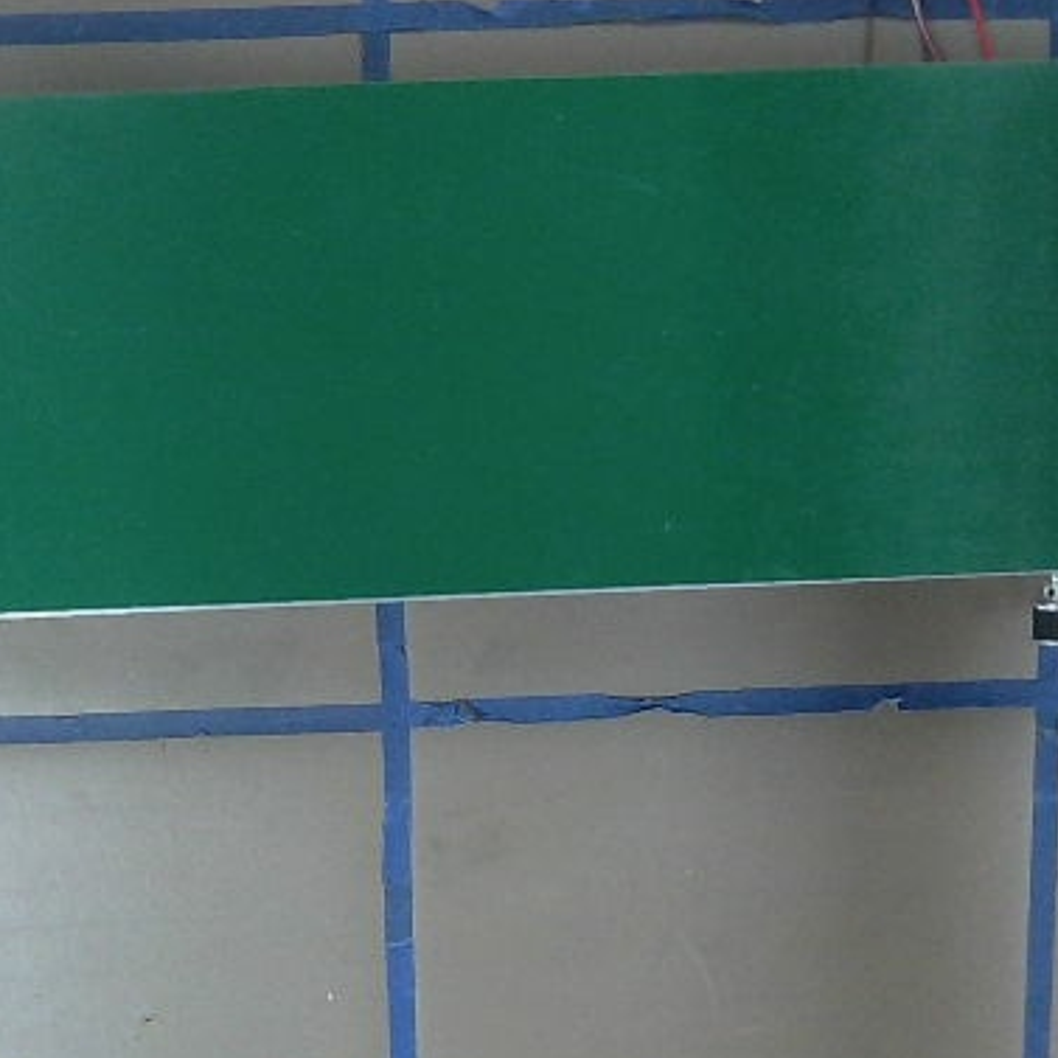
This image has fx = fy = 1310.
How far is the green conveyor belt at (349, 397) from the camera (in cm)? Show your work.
Physical size ≈ 14.7 cm
Edges: (337, 90), (358, 595)
Apparent size = sqrt((358 - 337)^2 + (595 - 90)^2) = 505 px
Distance from the camera = focal length * physical size / apparent size = 1310 * 14.7 / 505 = 38.1 cm
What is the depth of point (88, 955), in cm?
47.8
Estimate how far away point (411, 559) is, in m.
0.390
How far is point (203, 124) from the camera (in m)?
0.379
